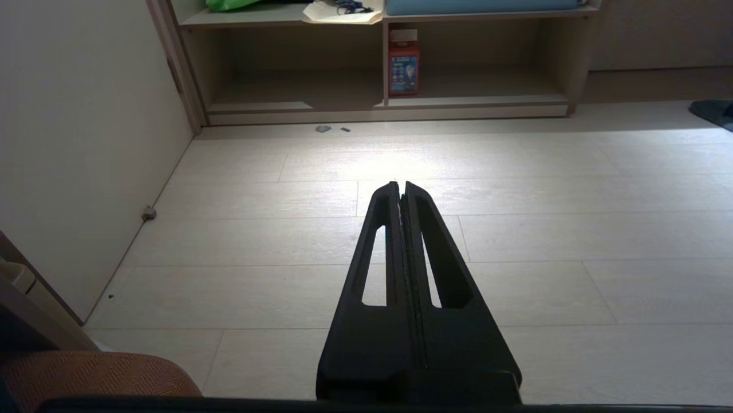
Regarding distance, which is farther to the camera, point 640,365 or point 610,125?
point 610,125

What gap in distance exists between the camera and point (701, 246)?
39.69 inches

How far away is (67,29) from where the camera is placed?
92.6 centimetres

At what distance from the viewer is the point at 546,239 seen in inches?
41.25

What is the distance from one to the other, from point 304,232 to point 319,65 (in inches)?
46.00

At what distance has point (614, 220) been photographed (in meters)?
1.098

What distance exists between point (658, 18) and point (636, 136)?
83.1 centimetres

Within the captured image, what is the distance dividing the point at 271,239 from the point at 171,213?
379mm

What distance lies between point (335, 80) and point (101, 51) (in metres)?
0.996

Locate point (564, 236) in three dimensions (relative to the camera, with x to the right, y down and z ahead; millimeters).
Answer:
(560, 78, 1058)

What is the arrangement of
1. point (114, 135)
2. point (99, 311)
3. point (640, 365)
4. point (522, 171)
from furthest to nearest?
point (522, 171)
point (114, 135)
point (99, 311)
point (640, 365)

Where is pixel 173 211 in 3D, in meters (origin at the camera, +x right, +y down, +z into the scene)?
(-0.637, 0.008, 1.205)

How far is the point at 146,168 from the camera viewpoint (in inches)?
48.00

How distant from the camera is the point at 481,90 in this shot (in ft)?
5.506

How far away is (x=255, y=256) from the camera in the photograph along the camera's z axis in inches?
40.97

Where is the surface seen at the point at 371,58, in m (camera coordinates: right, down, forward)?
(0.012, -0.771, 1.910)

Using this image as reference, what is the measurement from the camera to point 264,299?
0.929 meters

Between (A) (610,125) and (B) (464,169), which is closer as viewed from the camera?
(B) (464,169)

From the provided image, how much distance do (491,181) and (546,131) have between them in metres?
0.460

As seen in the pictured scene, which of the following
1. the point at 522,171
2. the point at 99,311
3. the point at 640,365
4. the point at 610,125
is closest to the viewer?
the point at 640,365

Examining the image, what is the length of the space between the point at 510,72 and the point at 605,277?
1227 millimetres

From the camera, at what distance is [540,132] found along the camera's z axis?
152.7 centimetres

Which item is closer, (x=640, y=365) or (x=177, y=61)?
(x=640, y=365)
